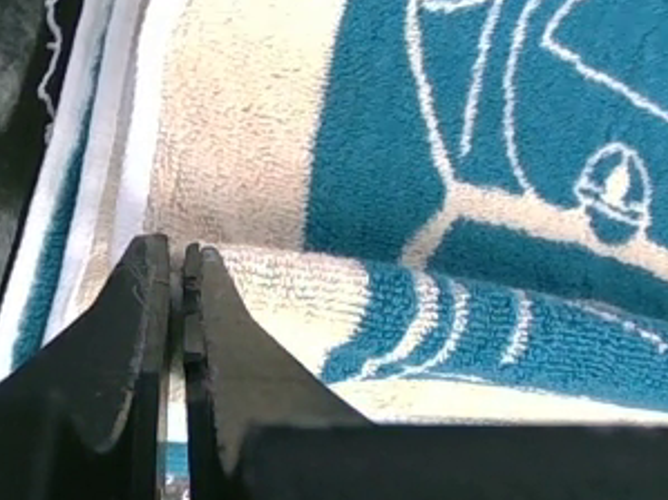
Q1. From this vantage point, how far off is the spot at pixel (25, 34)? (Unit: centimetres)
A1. 18.6 centimetres

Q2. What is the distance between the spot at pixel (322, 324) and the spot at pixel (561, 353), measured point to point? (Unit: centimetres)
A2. 6.1 centimetres

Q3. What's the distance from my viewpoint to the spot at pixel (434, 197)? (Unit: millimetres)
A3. 225 millimetres

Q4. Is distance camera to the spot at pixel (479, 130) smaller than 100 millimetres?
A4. nope

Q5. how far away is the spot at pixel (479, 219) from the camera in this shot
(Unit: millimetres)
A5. 237 millimetres

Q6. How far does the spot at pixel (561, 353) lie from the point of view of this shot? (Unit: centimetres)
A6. 19.8 centimetres

